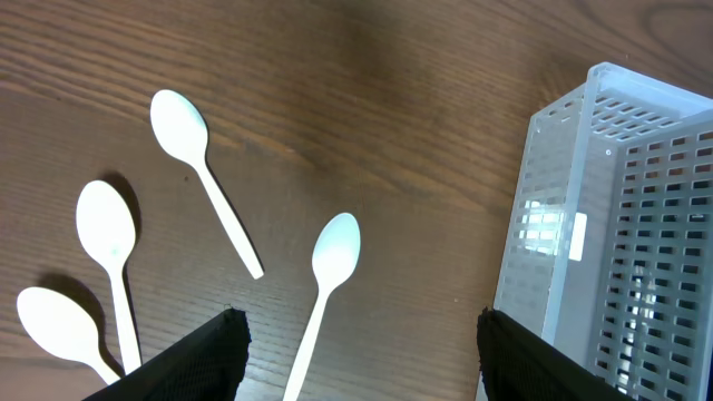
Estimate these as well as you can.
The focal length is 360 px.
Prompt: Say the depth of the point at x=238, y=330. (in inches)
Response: Maybe 3.7 inches.

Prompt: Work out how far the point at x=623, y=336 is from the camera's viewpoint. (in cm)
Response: I'd estimate 31.1 centimetres.

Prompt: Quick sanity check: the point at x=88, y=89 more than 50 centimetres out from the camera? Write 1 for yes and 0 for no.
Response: 0

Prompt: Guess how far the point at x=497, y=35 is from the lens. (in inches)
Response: It's 13.7 inches away.

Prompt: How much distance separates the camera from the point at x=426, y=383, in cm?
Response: About 31.2 centimetres from the camera.

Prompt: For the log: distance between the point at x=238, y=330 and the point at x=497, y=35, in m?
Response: Approximately 0.360 metres.

